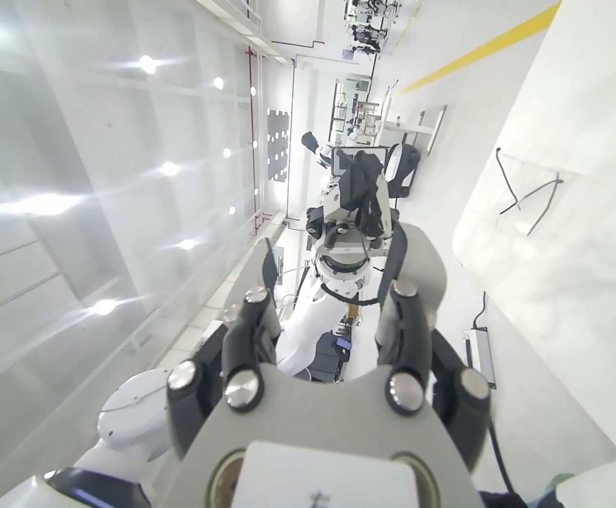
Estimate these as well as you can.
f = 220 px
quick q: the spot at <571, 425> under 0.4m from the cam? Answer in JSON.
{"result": false}
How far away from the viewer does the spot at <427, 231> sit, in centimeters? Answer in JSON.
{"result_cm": 212.8}
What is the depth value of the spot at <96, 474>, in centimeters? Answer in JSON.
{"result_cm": 30.0}
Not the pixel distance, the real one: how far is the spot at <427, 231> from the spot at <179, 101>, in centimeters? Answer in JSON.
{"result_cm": 558.0}
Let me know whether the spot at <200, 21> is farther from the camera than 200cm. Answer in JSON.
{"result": true}
